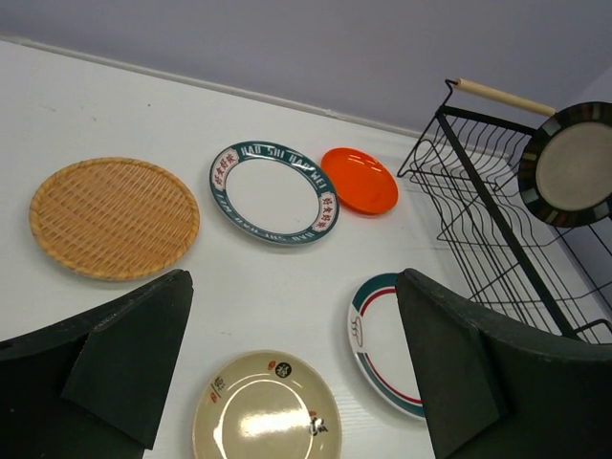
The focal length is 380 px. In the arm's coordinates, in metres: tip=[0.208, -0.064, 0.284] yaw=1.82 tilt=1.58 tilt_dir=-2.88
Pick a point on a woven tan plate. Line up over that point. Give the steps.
Woven tan plate: at (116, 219)
Going straight down, the gripper lands at: (198, 426)
Error right in the picture: about -0.136 m
Error up in the picture: about 0.212 m
Picture right, in the arm's axes = (cos(yaw), sin(yaw)) = (cos(1.82), sin(1.82)) = (-0.247, 0.969)
Picture up, in the arm's axes = (-sin(yaw), cos(yaw)) = (-0.969, -0.247)
Move = error right * picture right + error up * picture up = -0.136 * (-0.247, 0.969) + 0.212 * (-0.969, -0.247) = (-0.172, -0.184) m
Goal = tip + move = (0.208, -0.064) + (-0.172, -0.184) = (0.036, -0.248) m
Length of the move = sqrt((-0.172)^2 + (-0.184)^2) = 0.252 m
Lined up before moving (within 0.02 m)? 0.252 >= 0.02, so no
